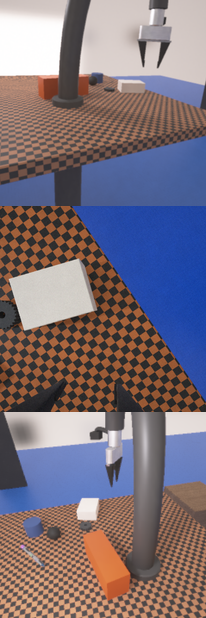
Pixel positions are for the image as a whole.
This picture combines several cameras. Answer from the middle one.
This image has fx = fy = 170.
Question: How far does the camera sit from the box at (52, 294), in millimeters?
Answer: 214 millimeters or so.

Question: i need the depth for the point at (102, 385)
Give it in millimeters.
Answer: 251 millimeters.

Question: What depth would a depth sensor at the camera report for the point at (31, 306), in millimeters?
Answer: Roughly 217 millimeters from the viewpoint.

